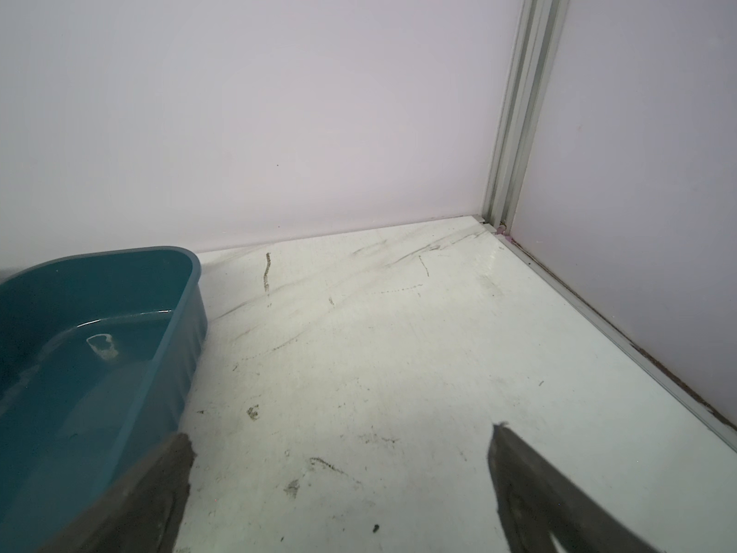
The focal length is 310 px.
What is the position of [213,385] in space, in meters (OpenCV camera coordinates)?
(-0.117, 0.076, 0.224)

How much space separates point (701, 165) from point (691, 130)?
0.026 metres

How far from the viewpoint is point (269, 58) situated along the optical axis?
0.313m

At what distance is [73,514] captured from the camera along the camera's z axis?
156 millimetres

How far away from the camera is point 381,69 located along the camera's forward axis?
34.7 centimetres

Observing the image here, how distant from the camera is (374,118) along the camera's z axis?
372 millimetres

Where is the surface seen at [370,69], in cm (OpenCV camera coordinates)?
(0.1, -21.8, 34.4)

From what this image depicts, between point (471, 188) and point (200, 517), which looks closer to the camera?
point (200, 517)

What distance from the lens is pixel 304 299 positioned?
0.301 m

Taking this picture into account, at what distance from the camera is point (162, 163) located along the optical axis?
1.101ft

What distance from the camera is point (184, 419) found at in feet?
0.665

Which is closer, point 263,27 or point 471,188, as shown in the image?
point 263,27

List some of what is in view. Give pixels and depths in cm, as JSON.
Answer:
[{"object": "empty dark blue tub", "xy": [180, 345], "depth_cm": 19.0}]

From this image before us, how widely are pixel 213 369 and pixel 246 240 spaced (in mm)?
215

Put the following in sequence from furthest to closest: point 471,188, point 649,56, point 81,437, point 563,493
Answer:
point 471,188 → point 649,56 → point 81,437 → point 563,493

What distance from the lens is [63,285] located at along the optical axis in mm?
239

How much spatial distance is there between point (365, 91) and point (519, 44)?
178 mm

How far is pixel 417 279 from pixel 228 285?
0.199m
